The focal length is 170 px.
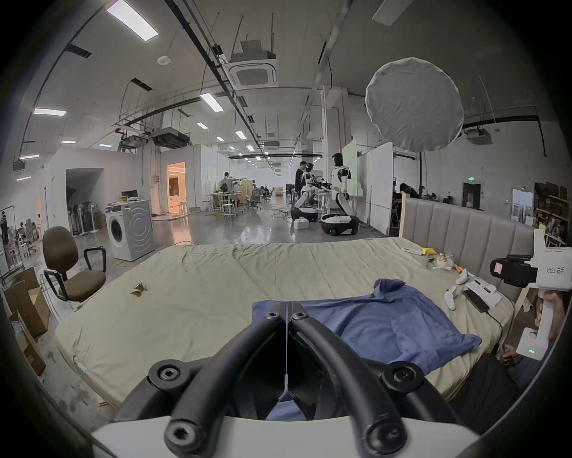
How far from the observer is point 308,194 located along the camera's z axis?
164.73 inches

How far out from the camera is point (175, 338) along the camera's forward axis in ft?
1.168

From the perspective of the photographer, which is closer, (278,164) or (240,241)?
(240,241)

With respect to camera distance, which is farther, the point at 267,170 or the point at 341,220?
the point at 267,170

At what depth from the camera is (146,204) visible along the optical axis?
6.574 feet

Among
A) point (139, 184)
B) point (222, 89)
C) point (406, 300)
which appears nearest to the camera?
point (406, 300)

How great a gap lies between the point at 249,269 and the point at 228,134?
26.413 feet

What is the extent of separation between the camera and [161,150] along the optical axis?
5.834 m

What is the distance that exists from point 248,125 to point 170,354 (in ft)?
25.899

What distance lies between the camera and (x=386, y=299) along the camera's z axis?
0.523 metres

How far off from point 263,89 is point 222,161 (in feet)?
12.282

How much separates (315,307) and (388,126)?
1.468 meters

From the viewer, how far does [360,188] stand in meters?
3.735

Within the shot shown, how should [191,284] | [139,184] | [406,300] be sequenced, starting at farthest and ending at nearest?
[139,184] > [191,284] > [406,300]

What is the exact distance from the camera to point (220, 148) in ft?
23.444

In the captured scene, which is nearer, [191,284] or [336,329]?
[336,329]

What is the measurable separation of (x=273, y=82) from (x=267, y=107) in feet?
15.120

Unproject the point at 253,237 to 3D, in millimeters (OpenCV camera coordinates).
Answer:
(-622, 155, 3239)

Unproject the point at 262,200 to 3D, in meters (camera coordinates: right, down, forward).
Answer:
(-1.031, -1.278, 7.302)

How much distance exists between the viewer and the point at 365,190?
3731 millimetres

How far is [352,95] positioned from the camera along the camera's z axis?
5416 mm

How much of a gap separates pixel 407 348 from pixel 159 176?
8.719 meters

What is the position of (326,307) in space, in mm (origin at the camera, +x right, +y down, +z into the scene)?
(138, 263, 526)
